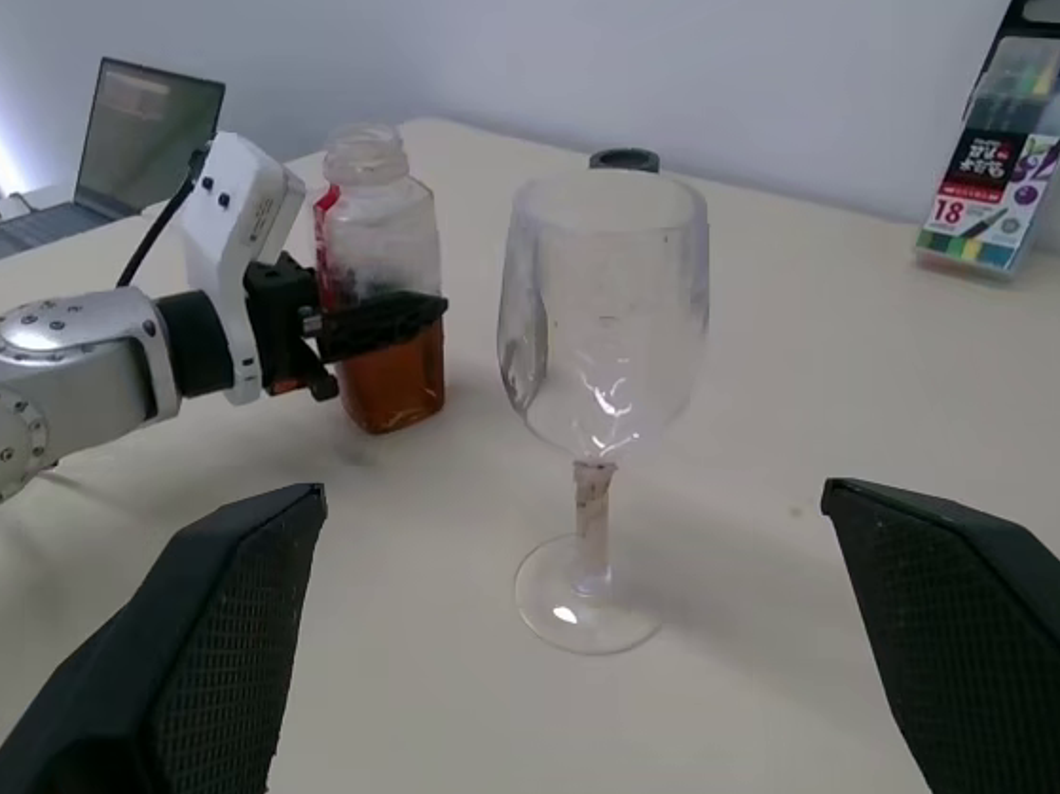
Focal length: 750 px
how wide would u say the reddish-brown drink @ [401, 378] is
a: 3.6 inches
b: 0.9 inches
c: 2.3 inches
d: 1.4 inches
c: 2.3 inches
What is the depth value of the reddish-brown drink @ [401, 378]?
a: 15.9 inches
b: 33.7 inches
a: 15.9 inches
